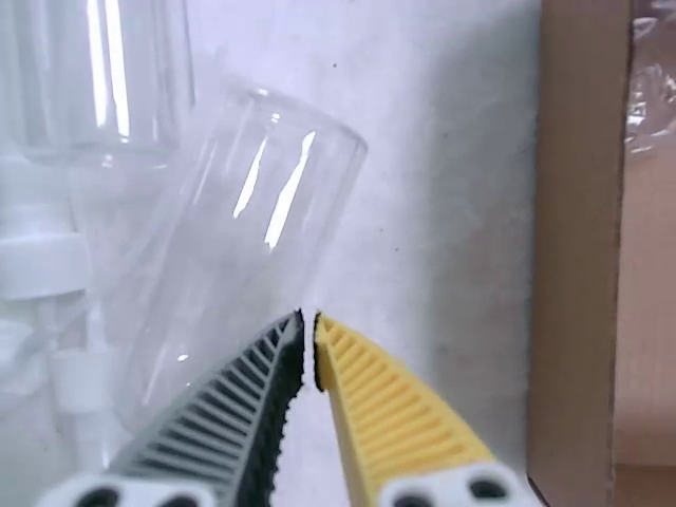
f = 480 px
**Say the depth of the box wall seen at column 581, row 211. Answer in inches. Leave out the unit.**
4.8

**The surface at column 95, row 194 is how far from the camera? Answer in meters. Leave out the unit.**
0.149

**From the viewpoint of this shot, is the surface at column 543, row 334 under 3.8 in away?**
No.

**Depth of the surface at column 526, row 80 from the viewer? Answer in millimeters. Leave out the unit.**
148

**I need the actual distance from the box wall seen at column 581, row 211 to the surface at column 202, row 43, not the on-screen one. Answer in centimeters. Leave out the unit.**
12.0

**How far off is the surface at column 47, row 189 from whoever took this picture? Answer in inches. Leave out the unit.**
5.8

